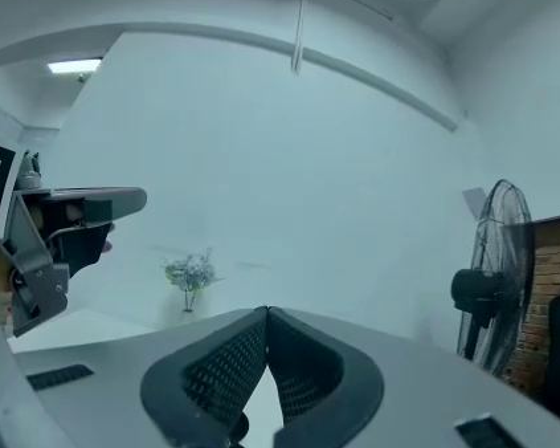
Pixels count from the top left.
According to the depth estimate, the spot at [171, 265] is 47.5 centimeters from the camera.
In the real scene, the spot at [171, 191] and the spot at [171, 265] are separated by 31.5 centimeters, point to point.
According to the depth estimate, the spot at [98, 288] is 55.3 centimeters from the camera.
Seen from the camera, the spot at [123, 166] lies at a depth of 62.7 centimeters.
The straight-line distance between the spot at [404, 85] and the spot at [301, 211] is 105.9 centimeters.
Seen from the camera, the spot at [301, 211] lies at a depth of 76.1 centimeters.
